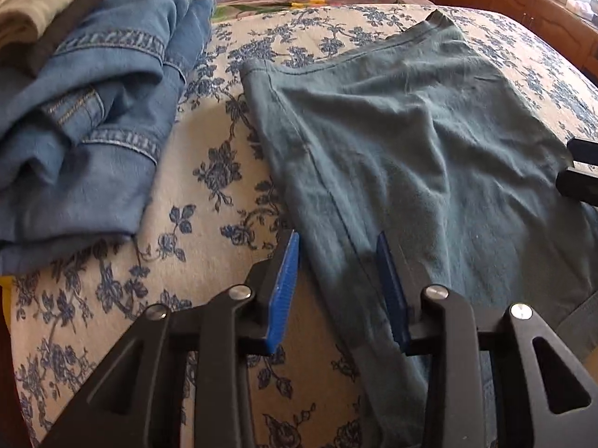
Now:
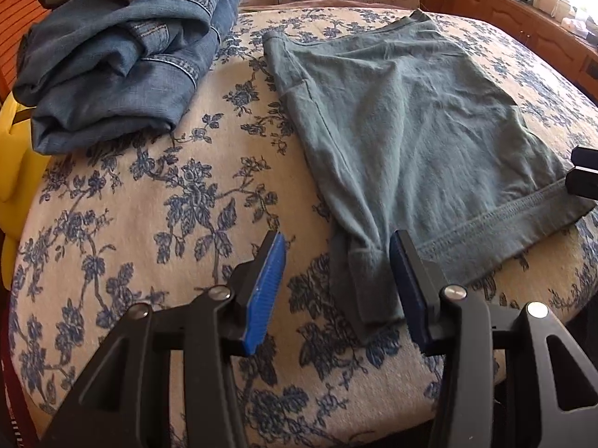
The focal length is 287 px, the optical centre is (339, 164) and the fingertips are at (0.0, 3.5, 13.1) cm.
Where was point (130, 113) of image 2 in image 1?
[76, 232]
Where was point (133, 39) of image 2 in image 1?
[52, 129]
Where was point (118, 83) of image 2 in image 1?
[52, 189]
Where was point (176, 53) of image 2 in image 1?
[122, 120]
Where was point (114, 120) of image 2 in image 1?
[60, 238]
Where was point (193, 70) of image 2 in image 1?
[147, 142]
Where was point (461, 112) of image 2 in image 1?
[511, 176]
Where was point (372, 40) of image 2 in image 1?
[386, 60]
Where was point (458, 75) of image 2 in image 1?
[499, 113]
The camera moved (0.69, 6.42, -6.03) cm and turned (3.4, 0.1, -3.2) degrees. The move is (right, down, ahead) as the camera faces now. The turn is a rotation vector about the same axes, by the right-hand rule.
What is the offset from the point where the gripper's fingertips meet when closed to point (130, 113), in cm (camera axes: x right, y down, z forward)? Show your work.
Same point in image 1: (76, 232)
Lens distortion: too large to triangulate
Depth ~ 14.9 cm
Right of the camera ~ -13.7 cm
Down from the camera ~ -3.3 cm
From the fingertips = (right, down, depth) - fingertips = (-13.7, -3.3, 14.9) - (0.0, 3.5, 13.1) = (-13.7, -6.8, 1.8) cm
If I closed now, would that point be between the fingertips? no
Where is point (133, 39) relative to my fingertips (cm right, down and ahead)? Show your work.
Same point in image 1: (52, 129)
Lens distortion: too large to triangulate
Depth ~ 14.0 cm
Right of the camera ~ -13.8 cm
Down from the camera ~ -8.3 cm
From the fingertips = (right, down, depth) - fingertips = (-13.8, -8.3, 14.0) - (0.0, 3.5, 13.1) = (-13.8, -11.8, 0.9) cm
If I closed now, would that point be between the fingertips? no
